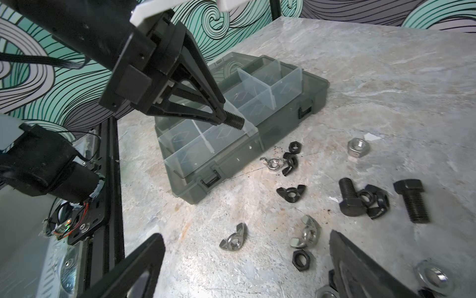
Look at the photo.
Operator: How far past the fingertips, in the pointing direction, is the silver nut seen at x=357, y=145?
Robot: 15.5 cm.
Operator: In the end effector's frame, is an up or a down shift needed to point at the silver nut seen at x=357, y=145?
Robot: To aim directly at the silver nut seen at x=357, y=145, the end effector must shift, in its own frame, down.
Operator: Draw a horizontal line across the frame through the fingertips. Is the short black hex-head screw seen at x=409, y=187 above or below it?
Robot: The short black hex-head screw seen at x=409, y=187 appears above the fingertips in the frame.
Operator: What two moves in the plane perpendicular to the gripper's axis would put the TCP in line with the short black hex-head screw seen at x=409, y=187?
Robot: The gripper should go 17.8 cm to the right and 3.0 cm down.
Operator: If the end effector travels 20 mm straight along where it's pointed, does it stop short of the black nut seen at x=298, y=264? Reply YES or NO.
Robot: YES
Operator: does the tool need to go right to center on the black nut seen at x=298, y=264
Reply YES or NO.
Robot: YES
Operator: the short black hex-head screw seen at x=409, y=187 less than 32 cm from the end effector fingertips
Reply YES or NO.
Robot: YES
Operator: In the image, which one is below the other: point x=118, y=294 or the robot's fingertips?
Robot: In the image, point x=118, y=294 is below the robot's fingertips.
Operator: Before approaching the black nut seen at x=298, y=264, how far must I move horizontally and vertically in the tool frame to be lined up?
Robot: To line the gripper up with the black nut seen at x=298, y=264 in its own frame, it should move 6.0 cm to the right and 10.4 cm down.
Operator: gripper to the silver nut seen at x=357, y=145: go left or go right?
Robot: Hmm, right.
